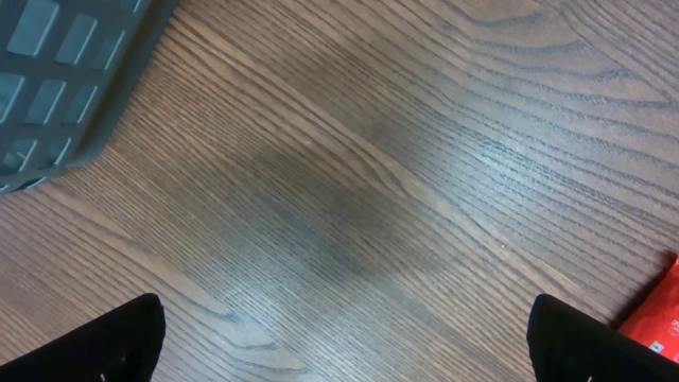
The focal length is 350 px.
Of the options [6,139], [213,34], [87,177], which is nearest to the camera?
[6,139]

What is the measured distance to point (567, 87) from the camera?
213 millimetres

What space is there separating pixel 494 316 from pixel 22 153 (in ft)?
0.99

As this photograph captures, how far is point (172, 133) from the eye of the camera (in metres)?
0.25

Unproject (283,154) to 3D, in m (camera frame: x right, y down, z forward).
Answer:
(-0.041, -0.026, 0.242)

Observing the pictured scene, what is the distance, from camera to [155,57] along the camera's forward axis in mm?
246

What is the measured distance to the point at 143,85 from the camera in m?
0.25

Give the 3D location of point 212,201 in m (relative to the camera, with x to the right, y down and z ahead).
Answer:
(-0.095, 0.007, 0.253)

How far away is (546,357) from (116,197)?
0.29 m

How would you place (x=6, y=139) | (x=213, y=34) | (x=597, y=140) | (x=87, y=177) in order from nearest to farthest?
1. (x=6, y=139)
2. (x=597, y=140)
3. (x=213, y=34)
4. (x=87, y=177)

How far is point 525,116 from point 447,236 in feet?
0.30

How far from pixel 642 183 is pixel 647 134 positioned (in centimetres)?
3.0

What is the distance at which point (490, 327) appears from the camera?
0.24 meters

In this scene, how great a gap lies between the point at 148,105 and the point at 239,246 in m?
0.12

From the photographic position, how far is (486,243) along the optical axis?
0.757ft

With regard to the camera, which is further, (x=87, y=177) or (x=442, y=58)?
(x=87, y=177)

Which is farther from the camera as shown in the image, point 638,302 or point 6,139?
point 638,302

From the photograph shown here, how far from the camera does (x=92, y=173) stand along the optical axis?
26.4 cm

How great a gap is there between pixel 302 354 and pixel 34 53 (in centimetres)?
24.0

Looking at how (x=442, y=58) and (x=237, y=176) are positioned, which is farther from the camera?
(x=237, y=176)

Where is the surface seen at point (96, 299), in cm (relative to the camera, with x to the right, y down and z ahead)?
(-20.1, 8.8, 27.8)

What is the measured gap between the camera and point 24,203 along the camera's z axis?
276mm

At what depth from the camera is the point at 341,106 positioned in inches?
9.15
